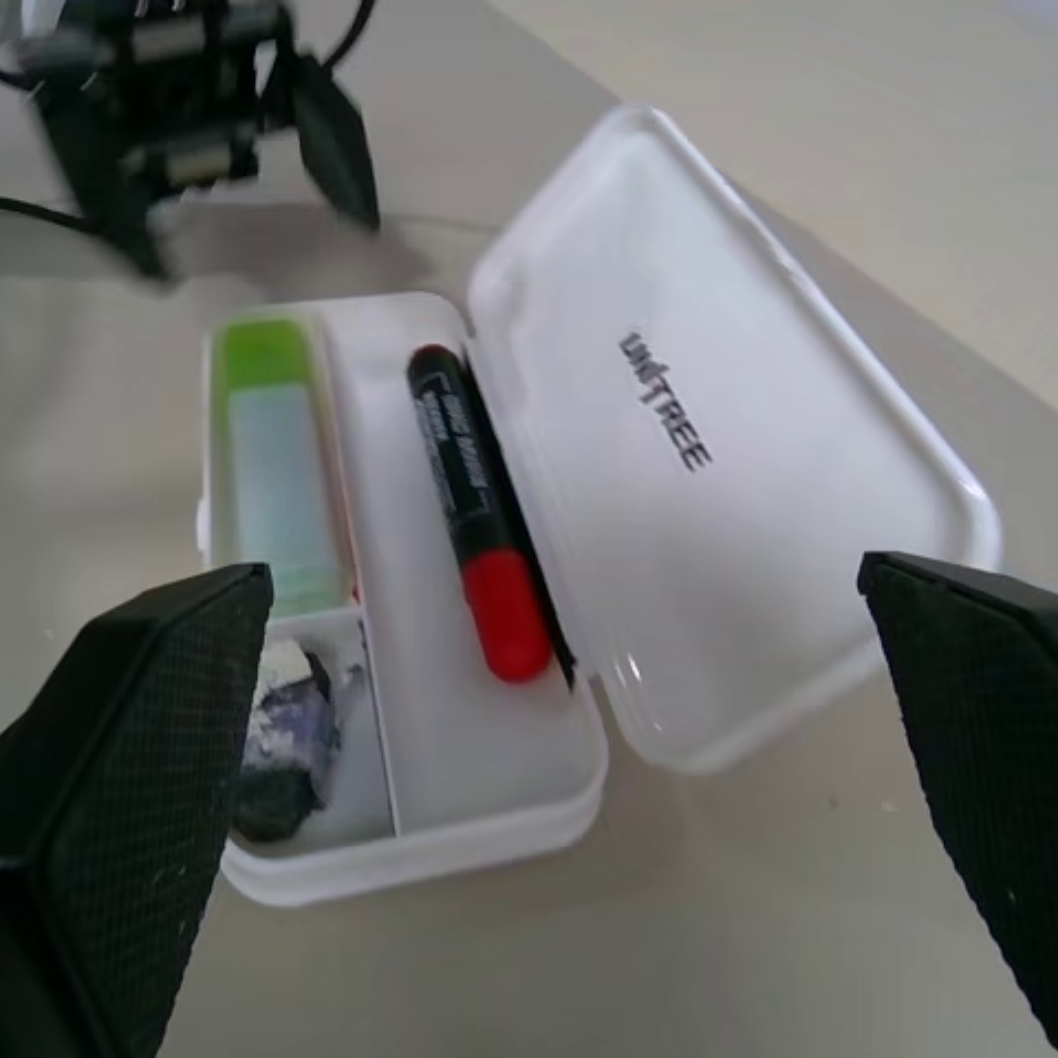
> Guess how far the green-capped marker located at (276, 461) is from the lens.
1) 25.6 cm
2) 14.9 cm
1)
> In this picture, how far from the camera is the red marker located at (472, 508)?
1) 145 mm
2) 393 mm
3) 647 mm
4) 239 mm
4)
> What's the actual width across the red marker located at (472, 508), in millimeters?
16 mm
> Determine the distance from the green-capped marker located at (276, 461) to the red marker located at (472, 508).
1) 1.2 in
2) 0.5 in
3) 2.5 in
3)
